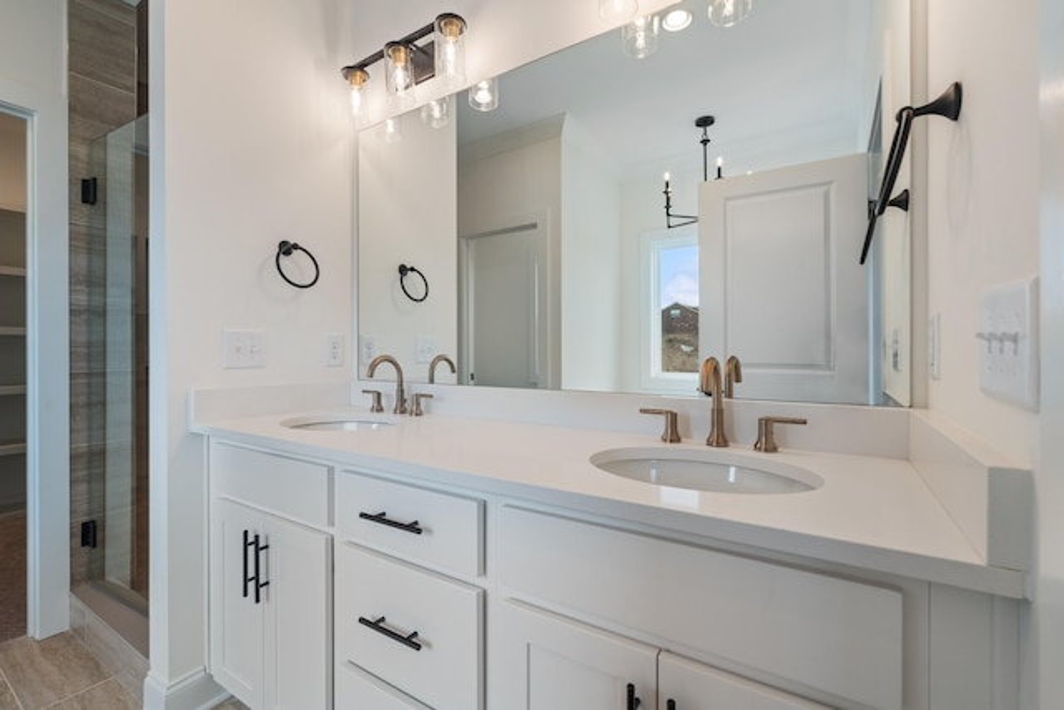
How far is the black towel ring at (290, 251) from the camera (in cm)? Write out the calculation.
Opposite edges: (297, 242), (297, 288)
Real size ≈ 16.5 cm
Size in the image = 288 − 242 = 46 px
Focal length ≈ 480 px
Distance = focal length × real size ÷ size in the image = 480 × 16.5 ÷ 46 = 172.2 cm
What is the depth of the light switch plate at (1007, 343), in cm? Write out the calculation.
Opposite edges: (1024, 280), (1025, 409)
Real size ≈ 13.1 cm
Size in the image = √((1025 − 1024)² + (409 − 280)²) = 129 px
Distance = focal length × real size ÷ size in the image = 480 × 13.1 ÷ 129 = 48.7 cm
